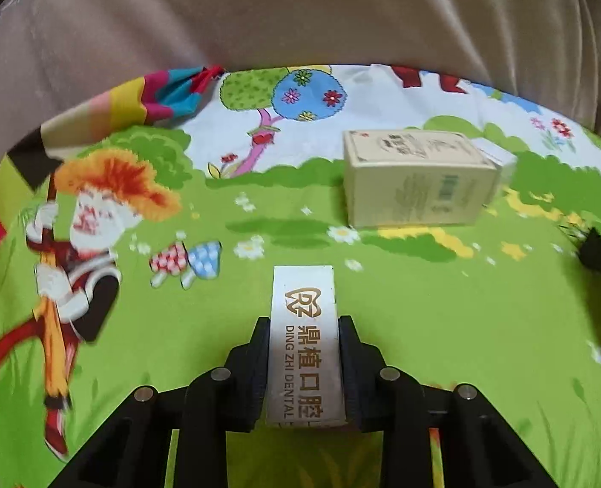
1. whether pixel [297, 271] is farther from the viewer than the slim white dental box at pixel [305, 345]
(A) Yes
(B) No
(A)
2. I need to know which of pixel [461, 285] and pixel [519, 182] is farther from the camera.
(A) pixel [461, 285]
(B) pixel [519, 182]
(B)
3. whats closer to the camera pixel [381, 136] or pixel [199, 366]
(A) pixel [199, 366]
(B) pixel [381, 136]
(A)
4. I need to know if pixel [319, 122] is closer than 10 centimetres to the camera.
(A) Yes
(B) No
(B)
